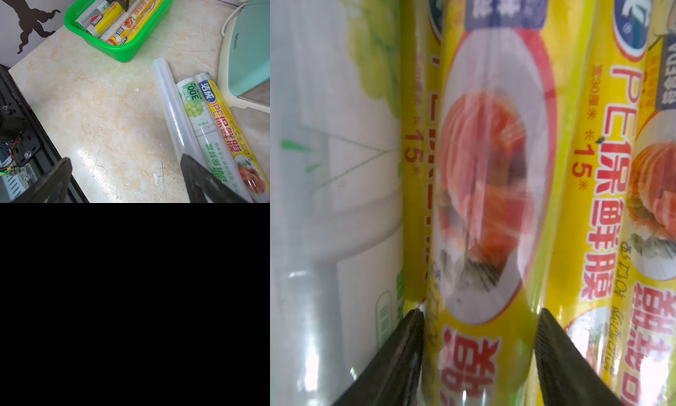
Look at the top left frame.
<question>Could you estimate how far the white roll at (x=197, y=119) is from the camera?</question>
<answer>25.1 centimetres.</answer>
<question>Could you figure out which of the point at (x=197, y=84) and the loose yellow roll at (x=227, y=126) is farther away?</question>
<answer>The point at (x=197, y=84).</answer>
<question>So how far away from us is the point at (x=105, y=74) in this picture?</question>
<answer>35.5 centimetres.</answer>
